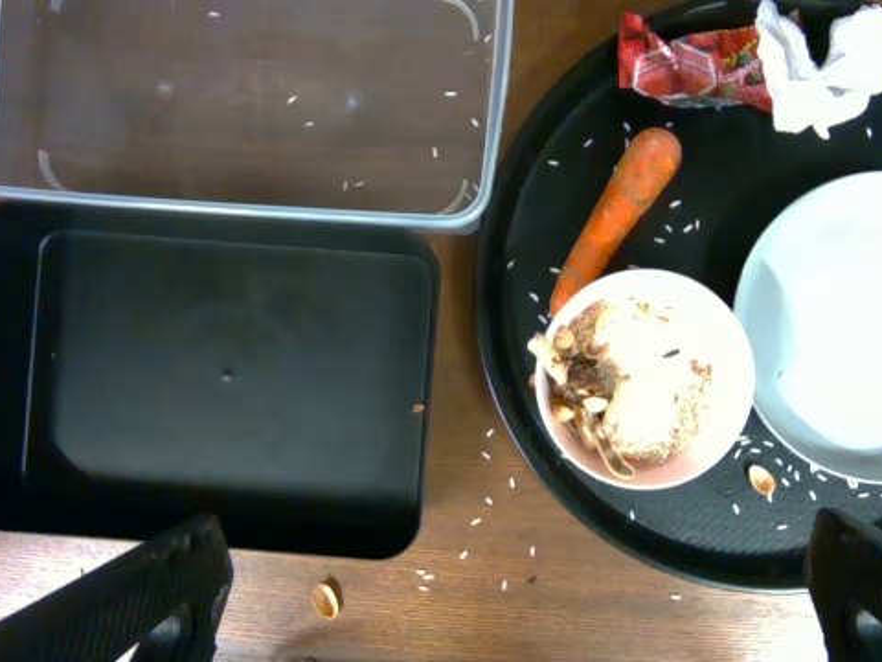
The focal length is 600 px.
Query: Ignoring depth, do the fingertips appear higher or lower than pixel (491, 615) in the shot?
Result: higher
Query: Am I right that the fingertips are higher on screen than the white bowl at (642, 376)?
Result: no
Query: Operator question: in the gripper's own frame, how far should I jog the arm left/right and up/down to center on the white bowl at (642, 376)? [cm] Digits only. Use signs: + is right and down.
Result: [7.0, 10.5]
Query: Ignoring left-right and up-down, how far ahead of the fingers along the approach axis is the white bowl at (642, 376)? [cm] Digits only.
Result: 23.4
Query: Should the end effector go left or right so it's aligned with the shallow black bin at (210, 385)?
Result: left
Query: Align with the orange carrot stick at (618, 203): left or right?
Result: right
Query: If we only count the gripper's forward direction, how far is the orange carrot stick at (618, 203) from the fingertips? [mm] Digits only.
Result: 276
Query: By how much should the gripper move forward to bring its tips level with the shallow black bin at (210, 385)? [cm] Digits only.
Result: 25.3
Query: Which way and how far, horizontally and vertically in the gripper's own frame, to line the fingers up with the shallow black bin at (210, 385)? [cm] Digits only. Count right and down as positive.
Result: [-19.9, 12.4]
